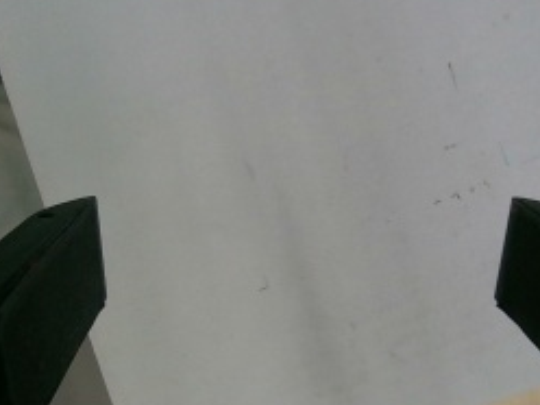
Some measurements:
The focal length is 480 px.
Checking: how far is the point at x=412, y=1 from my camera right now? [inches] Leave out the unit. 10
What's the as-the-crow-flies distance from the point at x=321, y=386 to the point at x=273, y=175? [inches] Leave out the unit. 5
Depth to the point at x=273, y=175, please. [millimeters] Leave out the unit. 262
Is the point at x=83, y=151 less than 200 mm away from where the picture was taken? No
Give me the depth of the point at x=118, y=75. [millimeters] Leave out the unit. 257
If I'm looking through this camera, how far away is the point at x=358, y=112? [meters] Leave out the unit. 0.26
